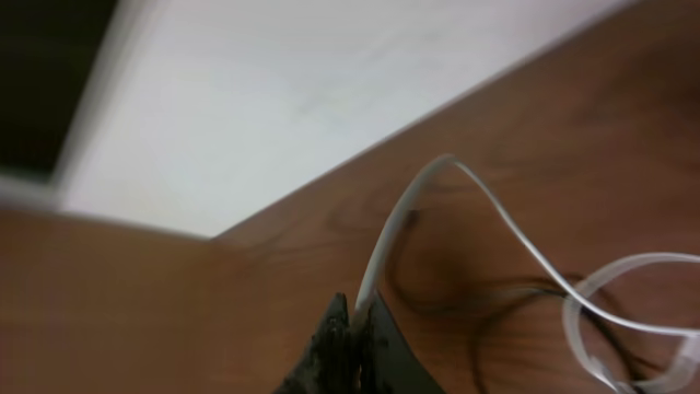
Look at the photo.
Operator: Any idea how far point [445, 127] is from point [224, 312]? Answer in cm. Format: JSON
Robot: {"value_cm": 65.8}
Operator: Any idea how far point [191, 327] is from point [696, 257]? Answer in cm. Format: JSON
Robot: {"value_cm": 93.7}
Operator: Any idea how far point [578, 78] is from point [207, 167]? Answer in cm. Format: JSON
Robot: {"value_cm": 58.3}
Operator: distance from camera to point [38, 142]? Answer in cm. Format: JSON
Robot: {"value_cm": 60.6}
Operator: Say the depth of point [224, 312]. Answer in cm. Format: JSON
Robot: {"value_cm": 83.3}
